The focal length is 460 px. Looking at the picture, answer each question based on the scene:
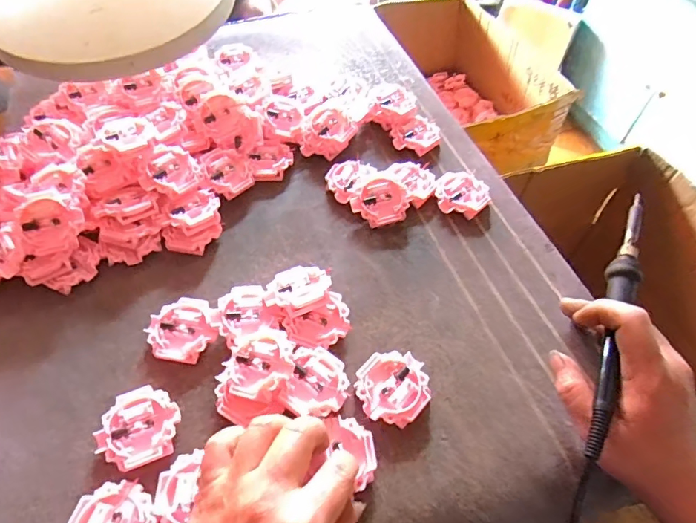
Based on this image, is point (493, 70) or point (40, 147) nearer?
point (40, 147)

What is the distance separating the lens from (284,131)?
0.497 metres

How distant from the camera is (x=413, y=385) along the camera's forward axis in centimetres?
33.8

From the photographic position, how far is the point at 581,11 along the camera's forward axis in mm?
1469

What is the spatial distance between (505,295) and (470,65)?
0.889 meters

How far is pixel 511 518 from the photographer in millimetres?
311

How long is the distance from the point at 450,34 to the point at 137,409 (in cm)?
112.2

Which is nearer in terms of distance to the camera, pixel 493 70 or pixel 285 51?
pixel 285 51

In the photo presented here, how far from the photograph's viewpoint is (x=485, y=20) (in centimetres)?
101.8

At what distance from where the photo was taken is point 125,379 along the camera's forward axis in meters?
0.355

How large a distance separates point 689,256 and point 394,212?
567 mm

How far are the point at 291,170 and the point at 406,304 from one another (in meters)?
0.197

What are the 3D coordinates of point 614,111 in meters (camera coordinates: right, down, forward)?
(0.793, -0.444, 1.368)

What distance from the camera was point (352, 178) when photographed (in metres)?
0.464

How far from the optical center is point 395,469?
1.042 feet

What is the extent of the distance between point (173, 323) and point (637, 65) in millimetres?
1425

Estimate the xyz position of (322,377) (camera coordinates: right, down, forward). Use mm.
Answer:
(-19, 85, 337)

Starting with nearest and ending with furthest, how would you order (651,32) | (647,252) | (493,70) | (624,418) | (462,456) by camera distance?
1. (624,418)
2. (462,456)
3. (647,252)
4. (493,70)
5. (651,32)

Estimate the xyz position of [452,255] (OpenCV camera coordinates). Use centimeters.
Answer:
(9.7, -0.6, 42.6)

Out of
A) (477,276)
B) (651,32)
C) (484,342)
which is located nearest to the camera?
(484,342)

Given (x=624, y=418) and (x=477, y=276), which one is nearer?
(x=624, y=418)

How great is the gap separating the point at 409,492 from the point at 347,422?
0.061 metres

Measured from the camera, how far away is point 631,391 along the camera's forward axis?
0.954 ft
